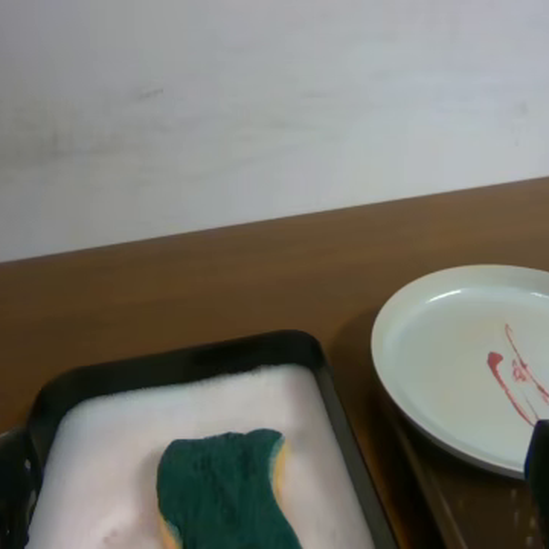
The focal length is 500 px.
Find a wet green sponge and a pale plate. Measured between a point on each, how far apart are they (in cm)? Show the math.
Wet green sponge: at (218, 470), depth: about 26.5 cm
Pale plate: at (510, 349), depth: about 35.0 cm
Gap in the image plane: about 20.2 cm
Depth gap = 35.0 - 26.5 = 8.5 cm
Distance = sqrt(gap in the image plane^2 + depth gap^2) = sqrt(20.2^2 + 8.5^2) = 21.9 cm
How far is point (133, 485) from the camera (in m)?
0.278
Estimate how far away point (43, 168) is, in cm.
55.9
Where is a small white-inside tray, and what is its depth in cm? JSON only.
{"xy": [96, 502], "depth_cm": 27.0}
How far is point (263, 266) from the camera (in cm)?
52.8
